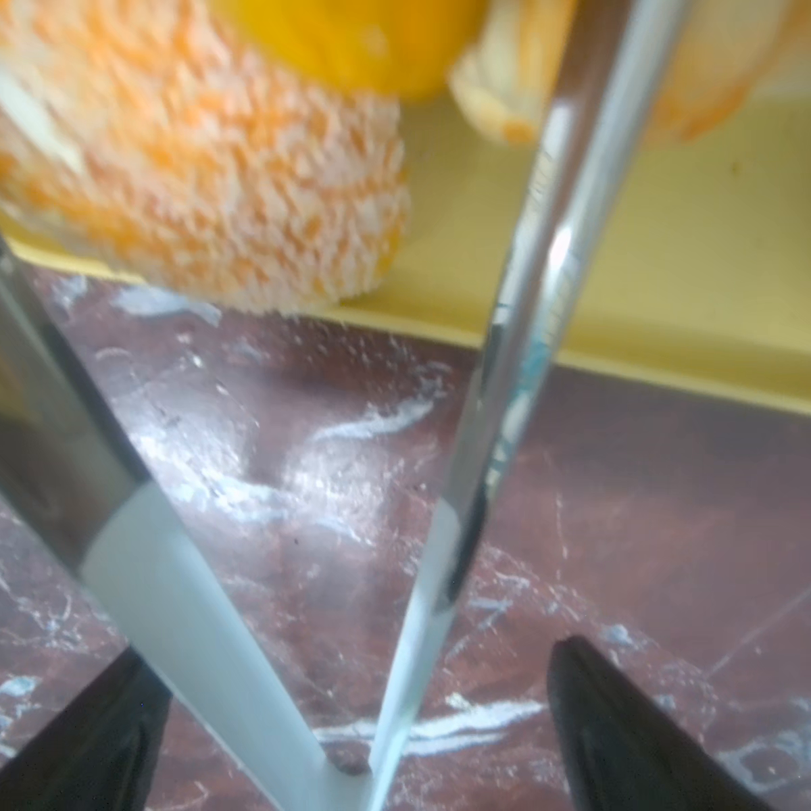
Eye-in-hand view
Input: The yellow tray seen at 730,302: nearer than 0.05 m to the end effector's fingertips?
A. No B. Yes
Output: A. No
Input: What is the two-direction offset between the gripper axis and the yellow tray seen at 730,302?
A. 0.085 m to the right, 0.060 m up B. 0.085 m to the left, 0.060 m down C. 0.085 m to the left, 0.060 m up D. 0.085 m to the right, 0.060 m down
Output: A. 0.085 m to the right, 0.060 m up
